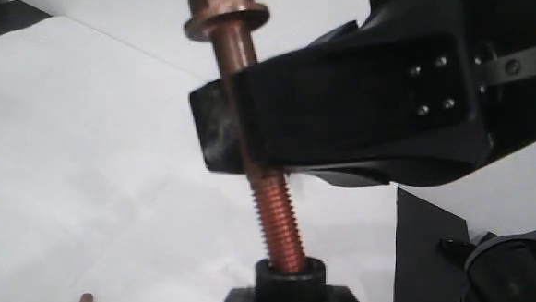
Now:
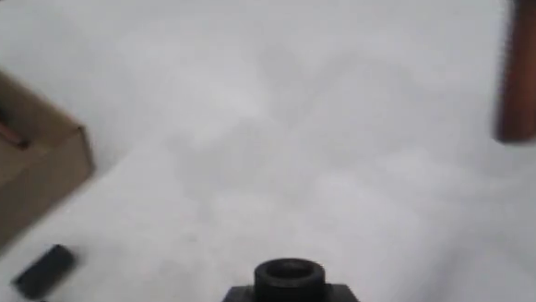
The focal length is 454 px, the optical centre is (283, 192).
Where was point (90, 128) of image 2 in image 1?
out of view
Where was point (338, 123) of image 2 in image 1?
[162, 228]
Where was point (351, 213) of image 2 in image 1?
out of view
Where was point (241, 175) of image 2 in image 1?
[61, 282]
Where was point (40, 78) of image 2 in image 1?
out of view
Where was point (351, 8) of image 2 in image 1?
[175, 129]
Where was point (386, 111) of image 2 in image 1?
[206, 217]
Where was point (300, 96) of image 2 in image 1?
[126, 205]
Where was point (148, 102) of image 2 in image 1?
out of view
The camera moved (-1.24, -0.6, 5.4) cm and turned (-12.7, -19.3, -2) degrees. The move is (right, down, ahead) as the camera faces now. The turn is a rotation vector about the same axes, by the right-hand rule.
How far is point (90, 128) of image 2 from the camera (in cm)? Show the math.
In image 1: out of view, so can't triangulate
Depth by eye: about 35.7 cm
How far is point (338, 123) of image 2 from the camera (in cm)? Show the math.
In image 1: (162, 228)
Lens distortion: small
With the camera's turn undone = (162, 228) rotated by (12.7, 19.3, 2) degrees = (319, 125)
Shift in x = 319 - 338 = -19 px
Pixels from centre = 319 - 283 = 36 px
Depth = (focal length * move right - pixels from centre * move ahead) / shift = (454 * (-1.24) - 36 * 5.4) / (-19) = (-562.96 - 194.4) / (-19) = -757.36 / (-19) = 39.9 cm
